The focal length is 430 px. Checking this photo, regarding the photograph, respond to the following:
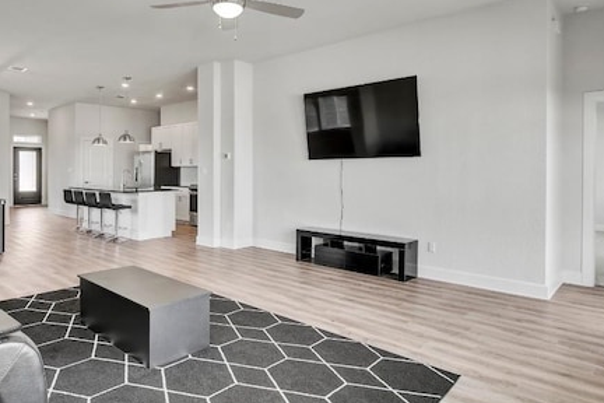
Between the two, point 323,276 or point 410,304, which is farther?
point 323,276

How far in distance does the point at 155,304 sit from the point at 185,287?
1.41 feet

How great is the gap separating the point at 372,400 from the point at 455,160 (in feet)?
10.8

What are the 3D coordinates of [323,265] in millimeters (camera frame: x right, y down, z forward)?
(269, 840, 5919)

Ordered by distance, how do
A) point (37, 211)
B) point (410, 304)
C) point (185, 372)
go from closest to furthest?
1. point (185, 372)
2. point (410, 304)
3. point (37, 211)

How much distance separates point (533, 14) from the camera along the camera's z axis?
4.50 meters

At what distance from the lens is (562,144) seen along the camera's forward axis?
5.19 m

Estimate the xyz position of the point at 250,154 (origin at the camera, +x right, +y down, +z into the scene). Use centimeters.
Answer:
(-88, -80, 721)

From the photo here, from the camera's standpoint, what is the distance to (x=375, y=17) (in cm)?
502

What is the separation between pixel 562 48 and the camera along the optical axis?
5.13 metres

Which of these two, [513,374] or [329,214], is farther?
[329,214]

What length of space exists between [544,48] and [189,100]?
8071mm

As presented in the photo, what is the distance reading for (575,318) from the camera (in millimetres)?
4106

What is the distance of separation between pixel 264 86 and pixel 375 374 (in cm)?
516

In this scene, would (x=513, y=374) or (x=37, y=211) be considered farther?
(x=37, y=211)

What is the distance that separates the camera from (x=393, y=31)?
17.9 feet

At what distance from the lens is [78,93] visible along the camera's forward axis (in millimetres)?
9453

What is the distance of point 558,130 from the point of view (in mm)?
5011

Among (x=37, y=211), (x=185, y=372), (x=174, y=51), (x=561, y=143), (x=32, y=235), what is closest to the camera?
(x=185, y=372)

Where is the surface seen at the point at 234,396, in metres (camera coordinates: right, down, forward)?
(-0.40, 1.12, 2.56)

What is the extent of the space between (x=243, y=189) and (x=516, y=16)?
175 inches

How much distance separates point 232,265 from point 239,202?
1.46 meters

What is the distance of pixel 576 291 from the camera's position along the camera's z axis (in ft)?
16.3
